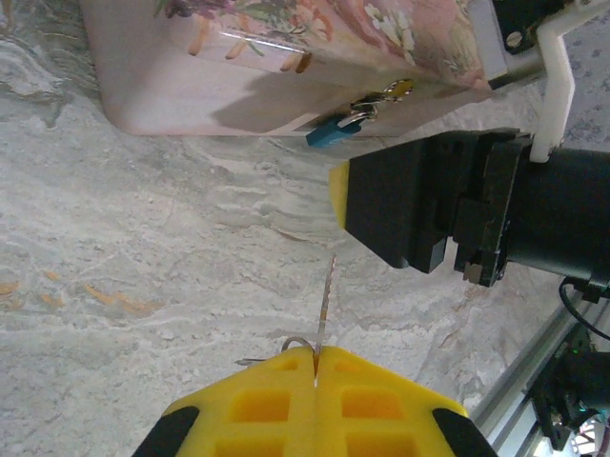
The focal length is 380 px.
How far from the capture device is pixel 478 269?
156mm

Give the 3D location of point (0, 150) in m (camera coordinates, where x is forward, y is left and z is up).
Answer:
(0.142, 0.119, 0.030)

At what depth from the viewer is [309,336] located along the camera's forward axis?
21.8 centimetres

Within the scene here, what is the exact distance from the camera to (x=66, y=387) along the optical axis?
0.140 metres

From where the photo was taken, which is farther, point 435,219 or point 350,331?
point 350,331

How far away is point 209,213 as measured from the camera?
19.3 cm

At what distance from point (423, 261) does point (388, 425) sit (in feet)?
0.390

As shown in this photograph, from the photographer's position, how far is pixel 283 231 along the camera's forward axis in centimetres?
22.1

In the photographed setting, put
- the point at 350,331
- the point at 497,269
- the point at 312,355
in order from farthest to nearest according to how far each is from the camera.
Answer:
the point at 350,331, the point at 497,269, the point at 312,355

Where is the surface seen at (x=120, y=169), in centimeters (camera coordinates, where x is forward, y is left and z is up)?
(16.9, 8.6, 2.7)

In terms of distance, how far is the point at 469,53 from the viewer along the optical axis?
232mm

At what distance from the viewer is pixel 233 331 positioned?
0.188 m

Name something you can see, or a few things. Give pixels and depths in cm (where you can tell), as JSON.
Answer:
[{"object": "pink box", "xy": [191, 86], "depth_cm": 13.9}, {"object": "wire ring", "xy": [294, 345]}, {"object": "padlock", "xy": [332, 132], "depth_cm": 22.2}, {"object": "key", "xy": [325, 300]}]

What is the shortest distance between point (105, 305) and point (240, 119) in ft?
0.345

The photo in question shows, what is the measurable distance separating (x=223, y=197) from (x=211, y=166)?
0.018m

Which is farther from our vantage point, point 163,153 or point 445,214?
point 163,153

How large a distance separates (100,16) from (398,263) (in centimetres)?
16.5

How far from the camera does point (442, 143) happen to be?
0.153 meters
